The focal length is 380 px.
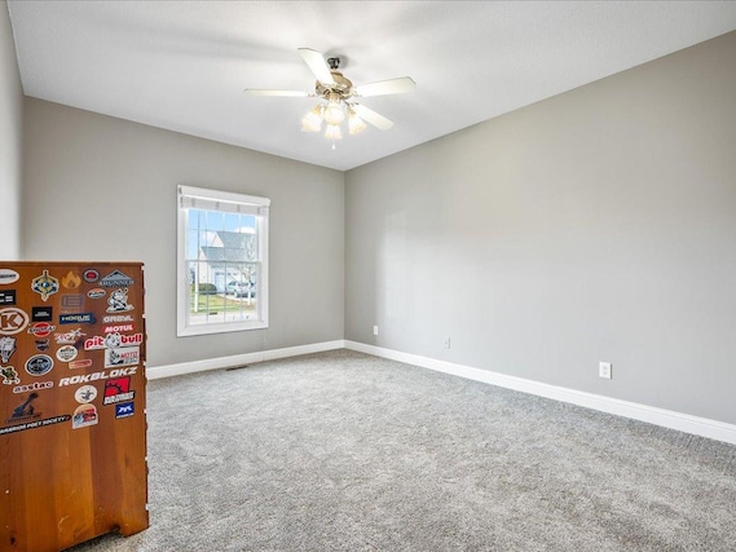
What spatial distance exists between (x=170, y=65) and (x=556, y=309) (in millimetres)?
3802

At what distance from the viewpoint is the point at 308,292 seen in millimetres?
5438

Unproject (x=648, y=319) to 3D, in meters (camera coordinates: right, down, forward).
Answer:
(2.16, 0.34, 2.85)

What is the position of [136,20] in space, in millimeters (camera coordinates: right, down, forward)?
(-1473, -1631, 2462)

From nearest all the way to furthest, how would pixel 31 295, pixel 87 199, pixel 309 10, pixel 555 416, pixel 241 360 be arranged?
pixel 31 295 < pixel 309 10 < pixel 555 416 < pixel 87 199 < pixel 241 360

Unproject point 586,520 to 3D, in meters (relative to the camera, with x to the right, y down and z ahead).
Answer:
(1.03, 1.15, 1.75)

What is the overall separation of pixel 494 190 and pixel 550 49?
4.66 feet

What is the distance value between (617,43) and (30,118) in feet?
16.0

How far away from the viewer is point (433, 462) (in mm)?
2317

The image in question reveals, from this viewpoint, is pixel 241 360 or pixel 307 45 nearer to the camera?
pixel 307 45

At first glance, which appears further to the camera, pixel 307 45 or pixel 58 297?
pixel 307 45

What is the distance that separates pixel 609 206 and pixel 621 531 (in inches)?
93.4

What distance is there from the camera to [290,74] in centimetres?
309

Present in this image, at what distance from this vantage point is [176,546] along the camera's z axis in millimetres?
1632

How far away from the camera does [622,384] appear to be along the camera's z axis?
2.99 meters

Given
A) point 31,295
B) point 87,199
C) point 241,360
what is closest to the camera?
point 31,295

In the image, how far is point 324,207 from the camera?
5.60m

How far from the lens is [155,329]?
4.17 m

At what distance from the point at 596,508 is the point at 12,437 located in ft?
8.41

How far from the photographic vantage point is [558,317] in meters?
3.39

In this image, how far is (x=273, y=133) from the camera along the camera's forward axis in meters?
4.33

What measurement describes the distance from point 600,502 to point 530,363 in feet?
5.78

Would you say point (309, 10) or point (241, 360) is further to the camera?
point (241, 360)
